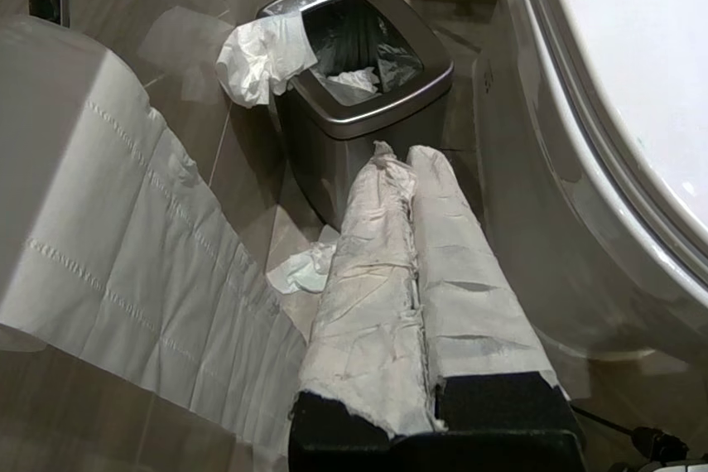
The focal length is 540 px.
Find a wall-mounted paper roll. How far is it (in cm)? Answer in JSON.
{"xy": [46, 231], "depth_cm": 16.3}
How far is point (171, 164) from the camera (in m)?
0.233
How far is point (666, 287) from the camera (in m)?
0.352
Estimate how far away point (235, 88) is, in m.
0.582
